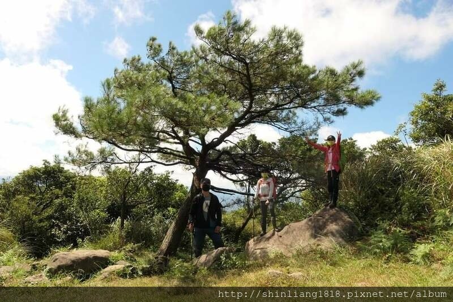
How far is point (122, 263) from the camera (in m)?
6.34
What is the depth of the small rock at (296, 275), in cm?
446.9
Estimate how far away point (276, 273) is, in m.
4.53
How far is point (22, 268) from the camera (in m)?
6.38
